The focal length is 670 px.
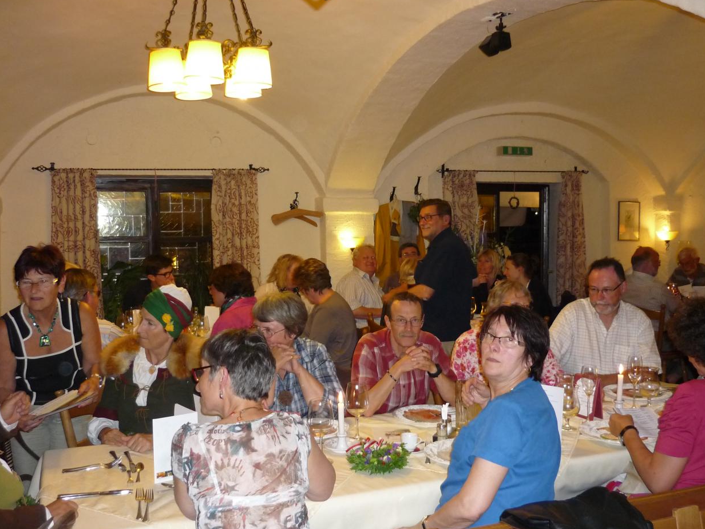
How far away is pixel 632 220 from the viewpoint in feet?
33.5

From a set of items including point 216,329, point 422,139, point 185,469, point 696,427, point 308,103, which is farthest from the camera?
point 422,139

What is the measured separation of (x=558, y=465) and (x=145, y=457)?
5.19 feet

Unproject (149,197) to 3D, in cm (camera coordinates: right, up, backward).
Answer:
(-248, 81, -823)

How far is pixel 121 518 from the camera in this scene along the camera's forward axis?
83.3 inches

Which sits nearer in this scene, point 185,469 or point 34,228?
point 185,469

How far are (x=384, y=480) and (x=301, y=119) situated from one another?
18.8 ft

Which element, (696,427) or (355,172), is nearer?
(696,427)

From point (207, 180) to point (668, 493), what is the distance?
23.4ft

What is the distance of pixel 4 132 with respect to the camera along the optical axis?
6.99 m

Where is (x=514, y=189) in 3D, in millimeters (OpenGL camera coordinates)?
(2385, 1110, -9924)

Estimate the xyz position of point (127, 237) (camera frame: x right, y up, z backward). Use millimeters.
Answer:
(-2742, 324, -8209)

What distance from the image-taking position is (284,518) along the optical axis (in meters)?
1.85

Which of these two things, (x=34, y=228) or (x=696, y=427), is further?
(x=34, y=228)

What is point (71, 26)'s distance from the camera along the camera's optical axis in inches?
214

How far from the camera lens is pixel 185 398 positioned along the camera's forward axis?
3038 mm

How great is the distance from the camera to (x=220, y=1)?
513cm

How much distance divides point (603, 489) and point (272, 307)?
179cm

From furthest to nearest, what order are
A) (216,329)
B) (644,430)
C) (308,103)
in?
(308,103)
(216,329)
(644,430)

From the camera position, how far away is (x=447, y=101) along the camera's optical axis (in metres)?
8.03

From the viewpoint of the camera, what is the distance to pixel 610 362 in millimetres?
4018

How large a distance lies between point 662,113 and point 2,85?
25.3 ft

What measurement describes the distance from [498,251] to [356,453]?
7241mm
